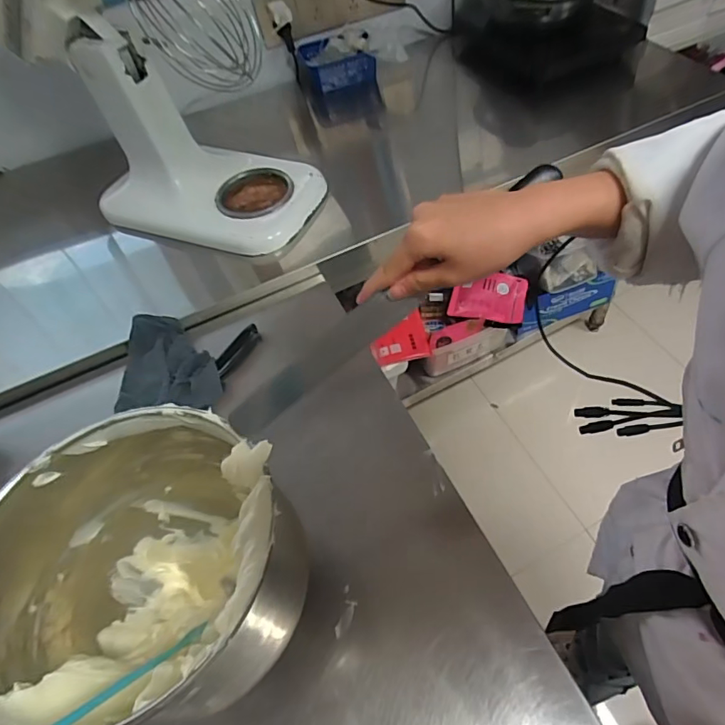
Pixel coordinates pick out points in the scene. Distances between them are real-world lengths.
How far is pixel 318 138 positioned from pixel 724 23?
108.4 cm

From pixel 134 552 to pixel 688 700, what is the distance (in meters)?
0.508

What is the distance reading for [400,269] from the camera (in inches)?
14.16

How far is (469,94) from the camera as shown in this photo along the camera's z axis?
3.958 ft

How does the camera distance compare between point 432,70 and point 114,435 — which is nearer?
point 114,435

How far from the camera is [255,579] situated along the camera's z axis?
33.1cm

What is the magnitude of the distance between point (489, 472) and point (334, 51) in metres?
1.126

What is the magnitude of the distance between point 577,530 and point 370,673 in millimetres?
947

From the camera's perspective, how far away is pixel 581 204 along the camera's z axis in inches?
12.71

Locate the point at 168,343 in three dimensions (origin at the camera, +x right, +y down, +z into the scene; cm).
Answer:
(-27.4, -2.7, 75.4)

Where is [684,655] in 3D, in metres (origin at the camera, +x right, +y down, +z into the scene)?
(0.240, 0.218, 0.331)

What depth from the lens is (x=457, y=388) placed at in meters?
1.484

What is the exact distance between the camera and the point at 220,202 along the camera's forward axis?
0.868 m

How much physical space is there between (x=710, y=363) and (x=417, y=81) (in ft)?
4.324

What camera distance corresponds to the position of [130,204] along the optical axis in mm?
903

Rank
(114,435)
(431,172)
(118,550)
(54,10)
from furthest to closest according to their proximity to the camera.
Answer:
(431,172) > (54,10) > (118,550) > (114,435)

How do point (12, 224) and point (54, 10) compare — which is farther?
point (12, 224)

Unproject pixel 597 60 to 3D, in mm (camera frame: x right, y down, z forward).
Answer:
(505, -644, 994)

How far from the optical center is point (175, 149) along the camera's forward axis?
86.9 centimetres

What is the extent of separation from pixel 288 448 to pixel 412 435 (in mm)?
152

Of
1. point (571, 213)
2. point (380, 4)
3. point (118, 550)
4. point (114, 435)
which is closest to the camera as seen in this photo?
point (571, 213)

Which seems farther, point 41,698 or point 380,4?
point 380,4

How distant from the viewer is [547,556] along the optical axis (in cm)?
121.1
